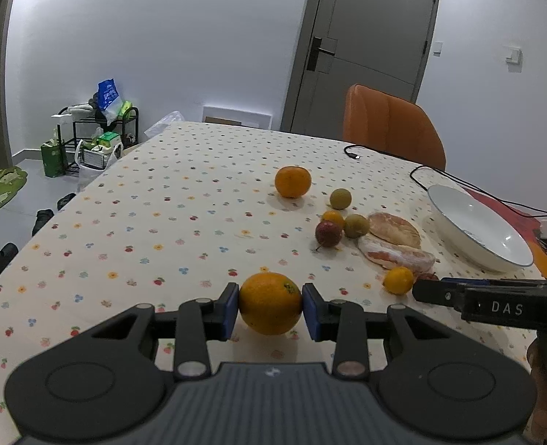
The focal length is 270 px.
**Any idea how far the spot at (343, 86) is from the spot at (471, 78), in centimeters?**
84.5 centimeters

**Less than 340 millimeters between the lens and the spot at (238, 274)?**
Yep

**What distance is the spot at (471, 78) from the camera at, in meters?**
1.017 meters

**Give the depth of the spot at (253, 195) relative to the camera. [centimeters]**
31.8 centimeters

